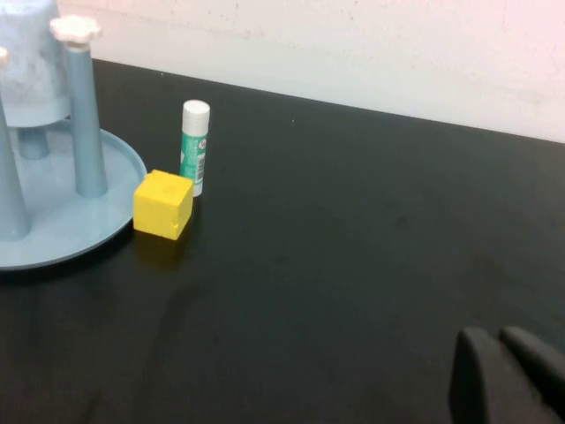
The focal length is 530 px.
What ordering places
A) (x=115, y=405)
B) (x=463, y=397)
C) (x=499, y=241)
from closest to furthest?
(x=463, y=397), (x=115, y=405), (x=499, y=241)

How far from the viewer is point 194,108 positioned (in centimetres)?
38.0

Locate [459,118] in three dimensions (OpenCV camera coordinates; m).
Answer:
(0.198, -0.108, 0.577)

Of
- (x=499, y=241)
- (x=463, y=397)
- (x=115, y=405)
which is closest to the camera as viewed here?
(x=463, y=397)

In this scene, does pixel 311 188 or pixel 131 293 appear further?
pixel 311 188

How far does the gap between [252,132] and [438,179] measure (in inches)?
7.00

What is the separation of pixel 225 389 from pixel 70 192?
19.0 centimetres

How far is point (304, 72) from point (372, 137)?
0.328ft

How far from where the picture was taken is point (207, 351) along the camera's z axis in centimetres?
31.8

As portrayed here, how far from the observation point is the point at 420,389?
0.326 metres

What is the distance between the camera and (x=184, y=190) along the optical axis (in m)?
0.376

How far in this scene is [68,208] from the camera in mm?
379

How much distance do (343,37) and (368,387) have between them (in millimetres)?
350

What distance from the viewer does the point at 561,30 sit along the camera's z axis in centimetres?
51.2

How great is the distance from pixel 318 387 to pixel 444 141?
0.329 metres

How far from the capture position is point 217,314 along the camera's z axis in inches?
13.37

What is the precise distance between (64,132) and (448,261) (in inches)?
12.49

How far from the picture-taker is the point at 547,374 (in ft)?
0.302

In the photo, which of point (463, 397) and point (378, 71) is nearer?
point (463, 397)

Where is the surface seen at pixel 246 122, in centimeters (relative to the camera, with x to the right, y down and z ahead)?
(-2.7, -9.3, 51.1)

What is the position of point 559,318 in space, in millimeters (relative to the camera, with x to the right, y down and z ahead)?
(207, 73, 392)

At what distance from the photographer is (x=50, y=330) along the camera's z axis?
0.310 meters
